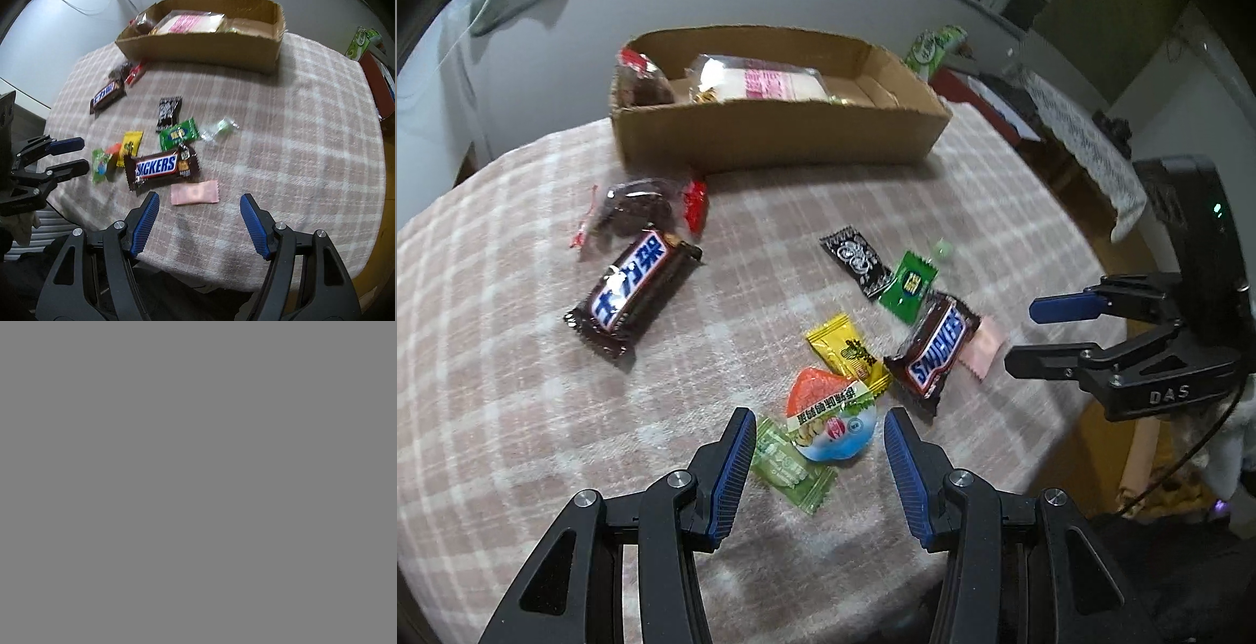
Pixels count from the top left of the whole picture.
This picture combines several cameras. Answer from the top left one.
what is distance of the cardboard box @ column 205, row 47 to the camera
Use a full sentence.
From the viewpoint of this photo, the cardboard box @ column 205, row 47 is 15.4 centimetres away.

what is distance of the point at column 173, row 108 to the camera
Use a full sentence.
From the viewpoint of this photo, the point at column 173, row 108 is 17.5 centimetres away.

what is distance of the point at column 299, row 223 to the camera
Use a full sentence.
From the viewpoint of this photo, the point at column 299, row 223 is 12.2 centimetres away.

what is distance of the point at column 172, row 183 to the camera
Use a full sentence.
From the viewpoint of this photo, the point at column 172, row 183 is 16.0 centimetres away.

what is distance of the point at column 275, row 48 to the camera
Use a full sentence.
From the viewpoint of this photo, the point at column 275, row 48 is 11.9 centimetres away.

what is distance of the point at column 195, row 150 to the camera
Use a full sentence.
From the viewpoint of this photo, the point at column 195, row 150 is 16.3 centimetres away.

